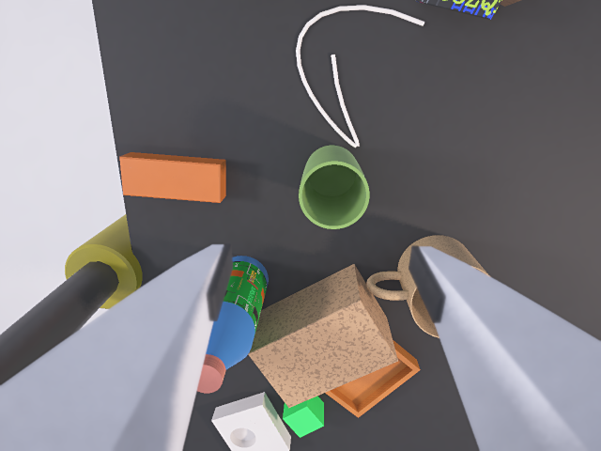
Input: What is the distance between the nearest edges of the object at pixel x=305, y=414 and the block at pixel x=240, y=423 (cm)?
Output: 2.4
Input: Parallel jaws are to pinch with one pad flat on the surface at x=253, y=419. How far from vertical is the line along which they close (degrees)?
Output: 0
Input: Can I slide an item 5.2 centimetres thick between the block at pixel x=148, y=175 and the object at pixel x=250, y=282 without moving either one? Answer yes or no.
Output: Yes.
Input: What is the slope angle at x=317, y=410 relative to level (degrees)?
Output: 89
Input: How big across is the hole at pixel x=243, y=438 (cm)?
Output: 3.7
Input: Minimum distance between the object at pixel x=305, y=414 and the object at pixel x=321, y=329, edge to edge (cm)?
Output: 4.6
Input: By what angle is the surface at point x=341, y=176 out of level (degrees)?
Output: 0
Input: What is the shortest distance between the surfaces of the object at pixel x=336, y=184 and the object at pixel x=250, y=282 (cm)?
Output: 11.1
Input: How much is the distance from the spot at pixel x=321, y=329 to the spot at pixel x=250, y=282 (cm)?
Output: 9.3
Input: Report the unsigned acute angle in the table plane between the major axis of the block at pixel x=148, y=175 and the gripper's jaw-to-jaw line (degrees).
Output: 3
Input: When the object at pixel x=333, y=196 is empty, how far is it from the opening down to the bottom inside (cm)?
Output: 9.1
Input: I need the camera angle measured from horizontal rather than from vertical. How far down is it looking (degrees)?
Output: 69
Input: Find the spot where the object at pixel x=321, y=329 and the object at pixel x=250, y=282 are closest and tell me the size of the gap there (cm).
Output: 1.8
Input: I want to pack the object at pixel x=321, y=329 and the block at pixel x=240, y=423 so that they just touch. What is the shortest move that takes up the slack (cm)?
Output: 7.2
